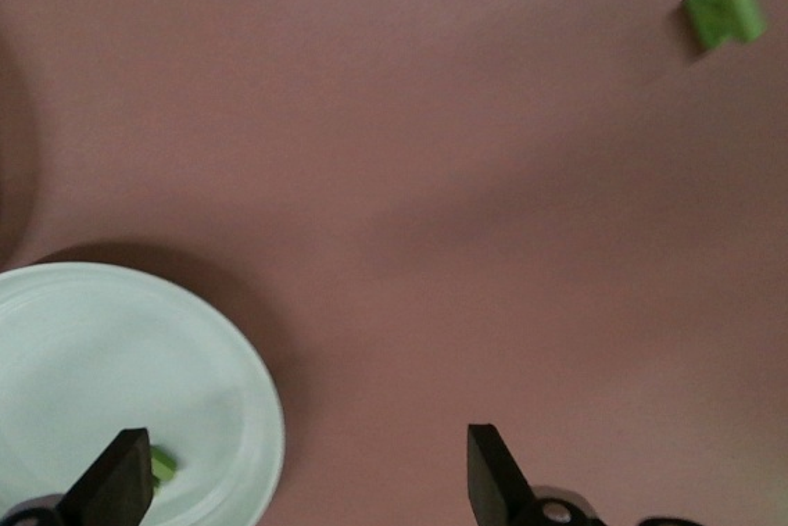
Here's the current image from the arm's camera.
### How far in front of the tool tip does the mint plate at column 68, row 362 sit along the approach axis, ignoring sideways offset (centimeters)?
12.0 centimeters.

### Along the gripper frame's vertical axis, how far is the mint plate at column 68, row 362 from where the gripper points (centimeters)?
2.1 centimeters down.

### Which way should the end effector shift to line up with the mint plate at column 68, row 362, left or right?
Left.

